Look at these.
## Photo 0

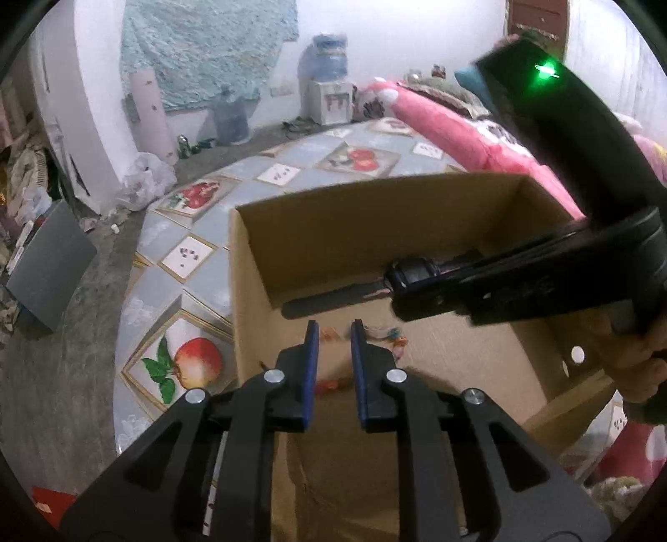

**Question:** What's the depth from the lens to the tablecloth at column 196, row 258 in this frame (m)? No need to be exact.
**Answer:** 0.30

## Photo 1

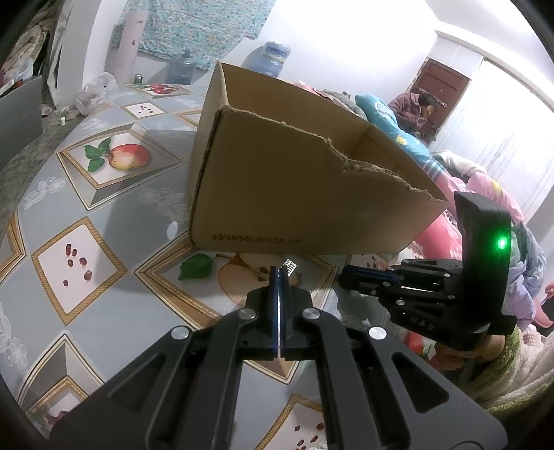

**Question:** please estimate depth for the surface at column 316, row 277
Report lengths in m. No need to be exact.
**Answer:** 0.20

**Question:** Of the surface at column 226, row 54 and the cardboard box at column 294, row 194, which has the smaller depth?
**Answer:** cardboard box at column 294, row 194

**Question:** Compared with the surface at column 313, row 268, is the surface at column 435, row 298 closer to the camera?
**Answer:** yes

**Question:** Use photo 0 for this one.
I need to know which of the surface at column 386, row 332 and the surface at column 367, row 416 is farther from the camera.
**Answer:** surface at column 386, row 332

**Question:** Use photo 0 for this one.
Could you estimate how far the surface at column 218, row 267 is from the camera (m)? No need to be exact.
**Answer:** 0.29

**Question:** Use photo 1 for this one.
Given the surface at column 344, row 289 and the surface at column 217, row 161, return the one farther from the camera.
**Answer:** surface at column 344, row 289

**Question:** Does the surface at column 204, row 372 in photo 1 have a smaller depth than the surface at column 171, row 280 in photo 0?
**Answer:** yes

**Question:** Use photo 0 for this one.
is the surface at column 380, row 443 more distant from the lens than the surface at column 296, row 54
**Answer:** no

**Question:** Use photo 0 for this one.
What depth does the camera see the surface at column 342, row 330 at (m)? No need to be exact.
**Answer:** 0.23

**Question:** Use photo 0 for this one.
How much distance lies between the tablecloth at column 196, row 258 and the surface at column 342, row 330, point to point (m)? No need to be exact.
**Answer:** 0.21

